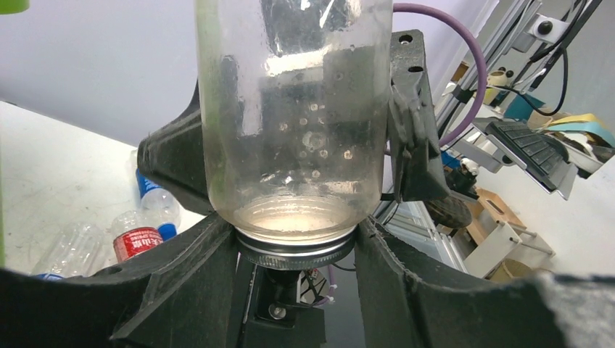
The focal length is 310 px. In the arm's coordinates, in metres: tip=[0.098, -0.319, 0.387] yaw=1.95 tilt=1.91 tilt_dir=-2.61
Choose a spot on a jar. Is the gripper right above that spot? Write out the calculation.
Jar: pixel (295, 61)
Spot straight below the gripper: below the picture
Error right in the picture: about -0.026 m
Error up in the picture: about -0.030 m, ignoring height (the point only appears above the landing spot because of the viewpoint)
Picture right, in the arm's axes = (cos(yaw), sin(yaw)) = (cos(1.95), sin(1.95)) = (-0.370, 0.929)
Picture up, in the arm's axes = (-sin(yaw), cos(yaw)) = (-0.929, -0.370)
Move = error right * picture right + error up * picture up = -0.026 * (-0.370, 0.929) + (-0.030) * (-0.929, -0.370) = (0.037, -0.013) m
Target = tip + move = (0.098, -0.319) + (0.037, -0.013) = (0.135, -0.332) m
Length of the move = sqrt(0.037^2 + (-0.013)^2) = 0.039 m
Lined up (within 0.02 m)? 0.039 >= 0.02, so no
